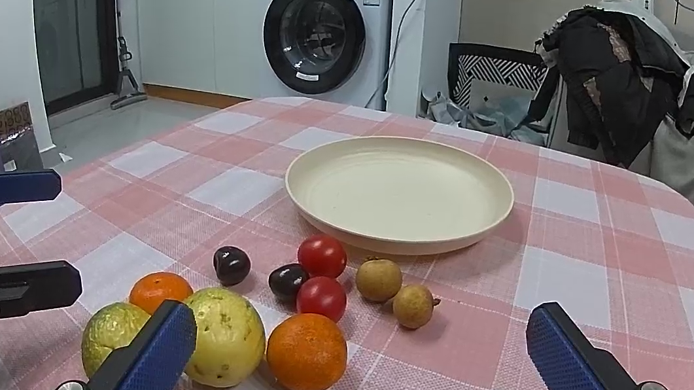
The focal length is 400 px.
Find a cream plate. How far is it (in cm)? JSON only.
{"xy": [381, 193], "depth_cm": 35.2}
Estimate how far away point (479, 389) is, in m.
0.180
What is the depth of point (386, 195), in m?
0.349
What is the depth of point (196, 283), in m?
0.243
